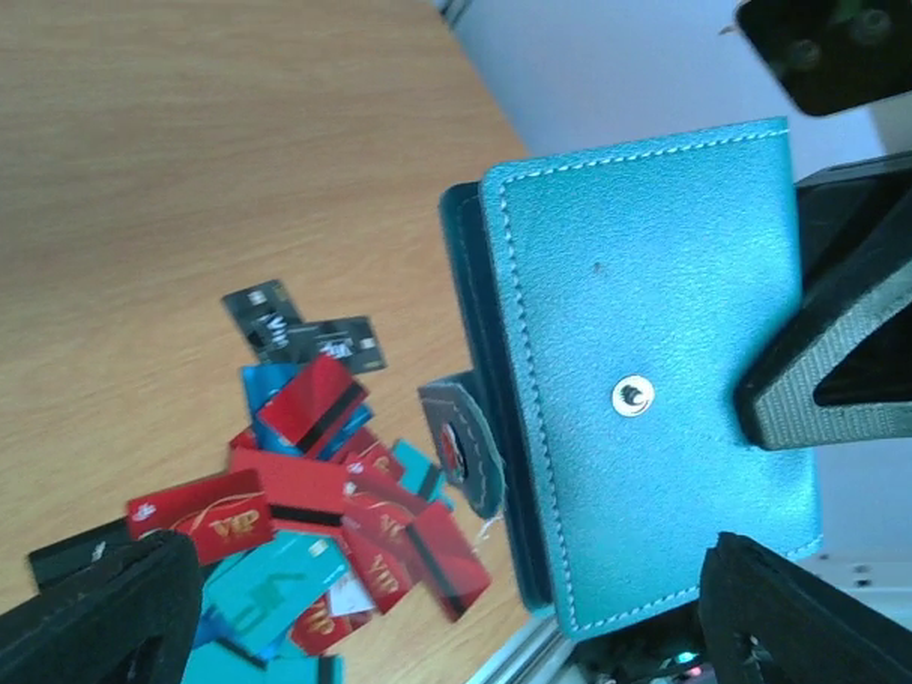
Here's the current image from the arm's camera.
- Would you disagree or agree that, from the camera's view, the glossy blue VIP card at pixel (281, 578) is not on the gripper's left?
= disagree
- To approach the red card at pixel (221, 510) from its side facing toward the gripper, should you come in from the right or left, in the camera's view?
= right
- Seen from the wrist camera, if a straight sideways move brings the gripper against the glossy blue VIP card at pixel (281, 578), which side of the glossy blue VIP card at pixel (281, 578), left or right, gets touched?
= right
- Counting everything to the gripper's right as seen by the camera, is the red card at pixel (221, 510) one of the things counted?
= no
